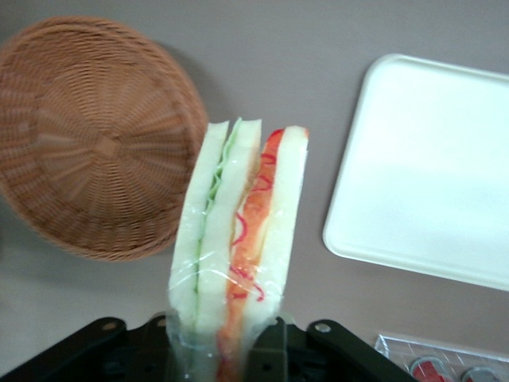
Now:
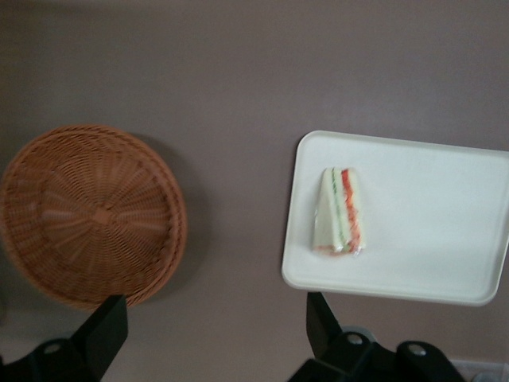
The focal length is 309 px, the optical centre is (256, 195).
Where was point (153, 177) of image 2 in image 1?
[174, 101]
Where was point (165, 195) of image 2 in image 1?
[187, 126]
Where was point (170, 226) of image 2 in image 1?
[190, 167]
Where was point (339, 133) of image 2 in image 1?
[425, 61]
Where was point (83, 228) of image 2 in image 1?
[85, 159]
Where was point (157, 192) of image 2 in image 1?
[177, 122]
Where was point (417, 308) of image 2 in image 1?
[481, 295]
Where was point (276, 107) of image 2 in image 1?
[344, 16]
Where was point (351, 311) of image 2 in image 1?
[399, 290]
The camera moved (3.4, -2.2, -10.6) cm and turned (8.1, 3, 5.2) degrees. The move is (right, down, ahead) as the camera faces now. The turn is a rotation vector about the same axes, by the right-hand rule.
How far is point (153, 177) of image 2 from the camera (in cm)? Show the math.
Match in image 1: (174, 101)
Lens distortion: small
Corrected for the turn = (174, 101) rotated by (-8.1, -3, -5.2) degrees = (153, 154)
Disparity in y = 154 - 177 = -23 px
Pixels from centre = 154 - 195 = -41 px
Depth = (focal length * move down - pixels from centre * move ahead) / disparity = (309 * (-2.2) - (-41) * (-10.6)) / (-23) = (-679.8 - 434.6) / (-23) = -1114.4 / (-23) = 48.5 cm
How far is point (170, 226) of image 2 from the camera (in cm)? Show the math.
Match in image 1: (190, 167)
Lens distortion: small
Corrected for the turn = (190, 167) rotated by (-8.1, -3, -5.2) degrees = (173, 218)
Disparity in y = 218 - 226 = -8 px, too small to triangulate
Depth by eye: about 50.5 cm
